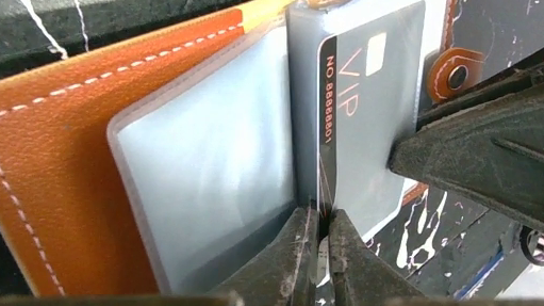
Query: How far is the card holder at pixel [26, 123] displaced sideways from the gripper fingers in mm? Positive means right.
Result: -48
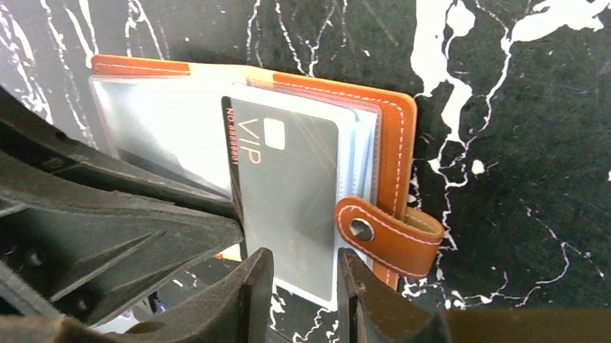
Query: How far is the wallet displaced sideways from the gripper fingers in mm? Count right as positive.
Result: +32
